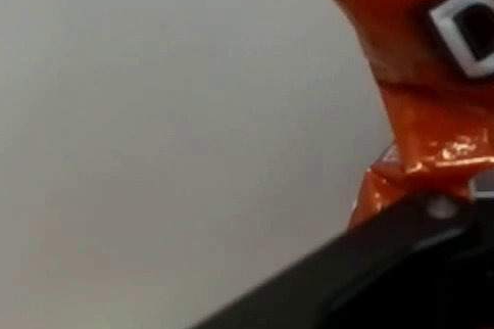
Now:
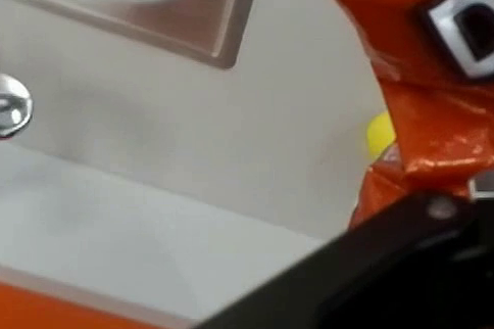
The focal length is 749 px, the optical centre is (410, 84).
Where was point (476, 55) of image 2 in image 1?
moved
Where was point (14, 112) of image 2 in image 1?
out of view
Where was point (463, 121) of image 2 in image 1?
moved
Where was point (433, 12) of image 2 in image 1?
moved
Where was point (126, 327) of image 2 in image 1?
out of view
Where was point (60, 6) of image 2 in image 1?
out of view
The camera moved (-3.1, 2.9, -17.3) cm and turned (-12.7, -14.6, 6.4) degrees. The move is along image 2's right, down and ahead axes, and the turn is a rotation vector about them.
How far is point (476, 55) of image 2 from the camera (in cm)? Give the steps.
In image 1: it moved, so can't triangulate
Depth: about 14.9 cm
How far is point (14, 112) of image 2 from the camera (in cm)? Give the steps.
In image 1: out of view, so can't triangulate
Depth: about 50.5 cm
